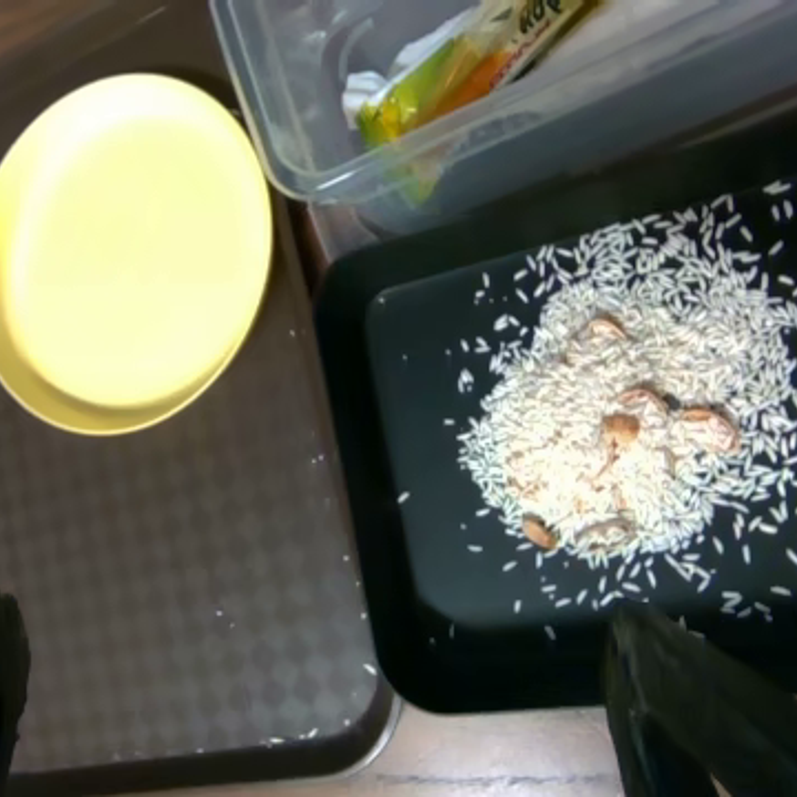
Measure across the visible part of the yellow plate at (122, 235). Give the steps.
True span ≈ 18.5 cm
Opposite edges: (120, 76), (120, 432)
Apparent span = 432 - 76 = 356 px
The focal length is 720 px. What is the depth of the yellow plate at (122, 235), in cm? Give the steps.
Depth = focal length * true span / apparent span = 720 * 18.5 / 356 = 37.4 cm
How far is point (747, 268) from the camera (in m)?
0.273
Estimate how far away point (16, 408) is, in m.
0.406
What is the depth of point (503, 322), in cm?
30.7
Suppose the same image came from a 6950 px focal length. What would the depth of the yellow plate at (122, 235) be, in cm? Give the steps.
Depth = focal length * true span / apparent span = 6950 * 18.5 / 356 = 361.2 cm
